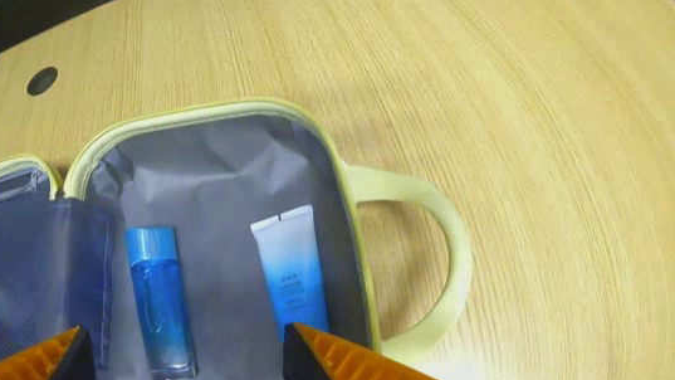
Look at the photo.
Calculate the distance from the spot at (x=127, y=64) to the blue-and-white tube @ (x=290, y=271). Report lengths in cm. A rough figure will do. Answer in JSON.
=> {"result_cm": 35}
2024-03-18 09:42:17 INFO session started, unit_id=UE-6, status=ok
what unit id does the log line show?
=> UE-6
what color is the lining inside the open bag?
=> grey
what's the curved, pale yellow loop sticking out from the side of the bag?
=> a carry handle
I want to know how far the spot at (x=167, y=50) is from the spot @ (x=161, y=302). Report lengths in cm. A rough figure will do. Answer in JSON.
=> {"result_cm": 34}
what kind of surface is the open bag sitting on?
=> a light wood-grain tabletop
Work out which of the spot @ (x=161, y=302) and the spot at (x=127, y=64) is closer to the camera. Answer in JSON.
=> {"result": "spot @ (x=161, y=302)"}
